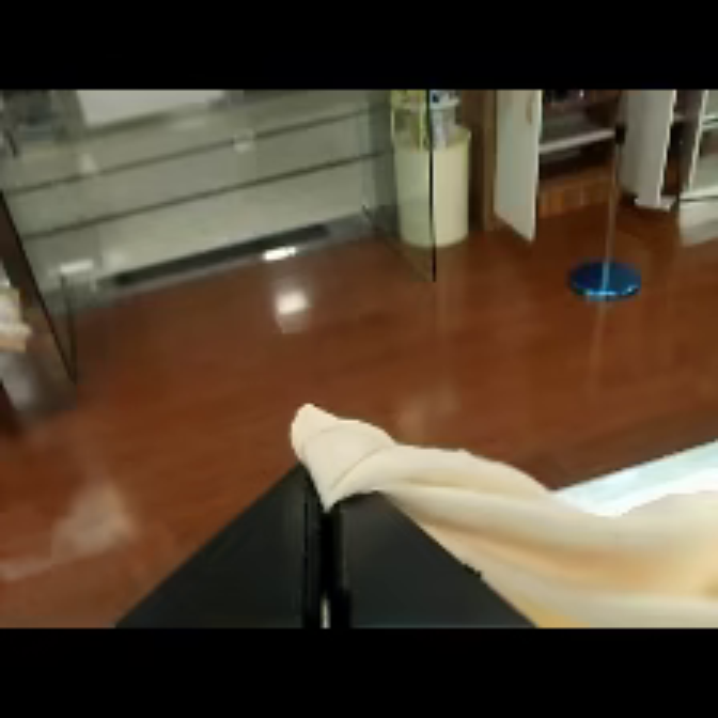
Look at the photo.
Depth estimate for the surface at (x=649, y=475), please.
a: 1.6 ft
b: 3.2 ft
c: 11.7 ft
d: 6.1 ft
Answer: b
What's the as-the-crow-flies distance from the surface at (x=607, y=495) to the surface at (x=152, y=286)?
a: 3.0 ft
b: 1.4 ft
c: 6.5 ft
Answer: c
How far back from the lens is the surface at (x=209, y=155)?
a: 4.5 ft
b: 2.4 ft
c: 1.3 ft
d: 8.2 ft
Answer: d
